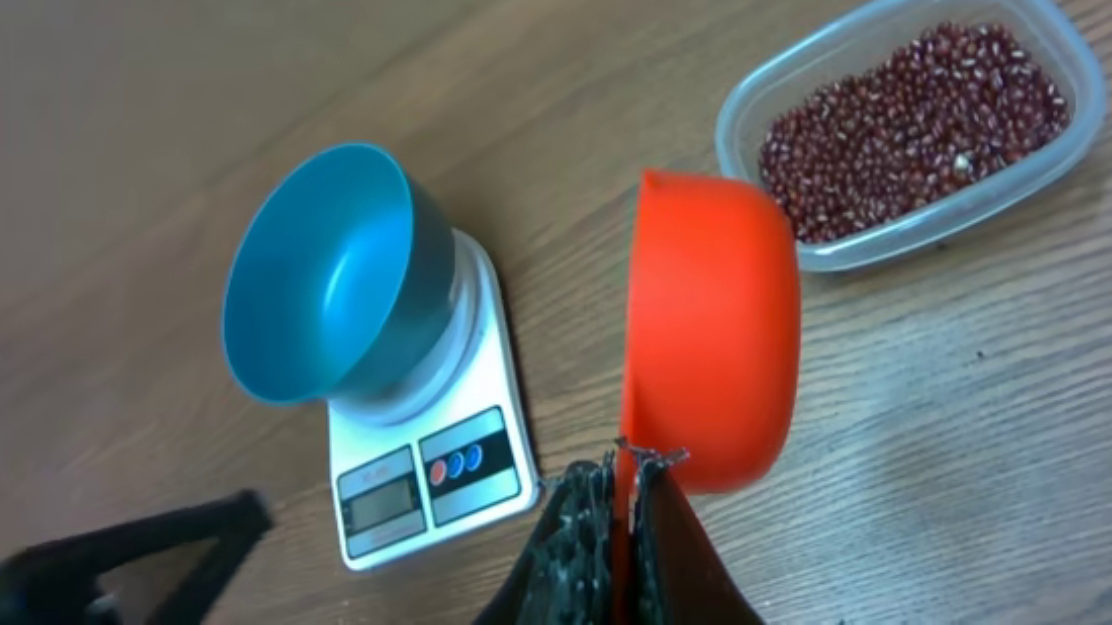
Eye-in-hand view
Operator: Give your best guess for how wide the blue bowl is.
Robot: approximately 0.163 metres
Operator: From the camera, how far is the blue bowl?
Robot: approximately 0.466 metres
